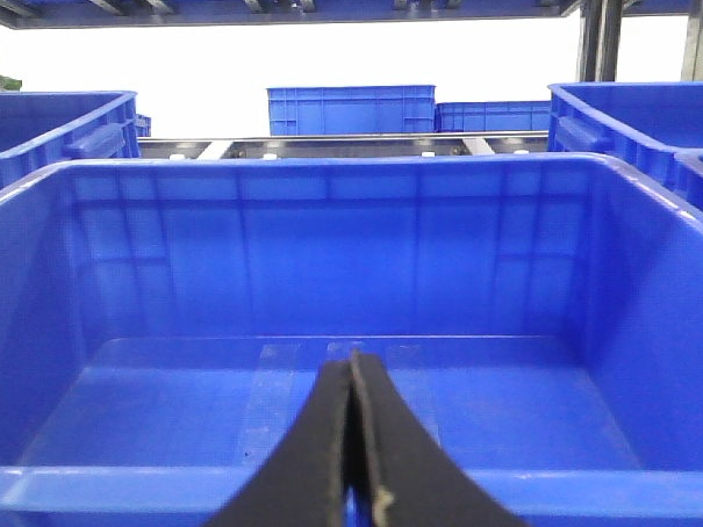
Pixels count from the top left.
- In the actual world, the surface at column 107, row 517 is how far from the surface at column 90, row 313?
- 345 mm
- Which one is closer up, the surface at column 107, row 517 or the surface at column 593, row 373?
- the surface at column 107, row 517
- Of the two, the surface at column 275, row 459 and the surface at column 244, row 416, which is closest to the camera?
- the surface at column 275, row 459
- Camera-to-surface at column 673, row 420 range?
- 338 mm
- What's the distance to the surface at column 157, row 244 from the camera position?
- 464 mm
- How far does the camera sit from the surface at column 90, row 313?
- 474 mm
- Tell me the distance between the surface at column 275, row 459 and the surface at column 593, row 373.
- 417 mm
